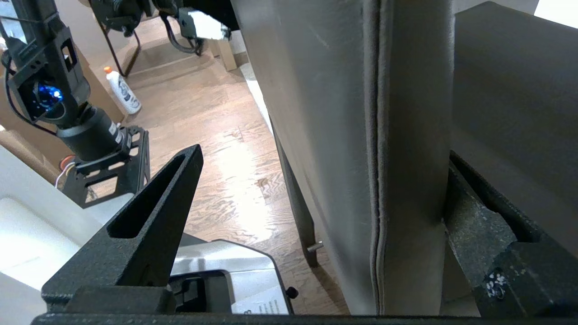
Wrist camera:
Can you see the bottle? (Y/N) Y.
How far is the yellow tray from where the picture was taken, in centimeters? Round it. No yellow tray in view.
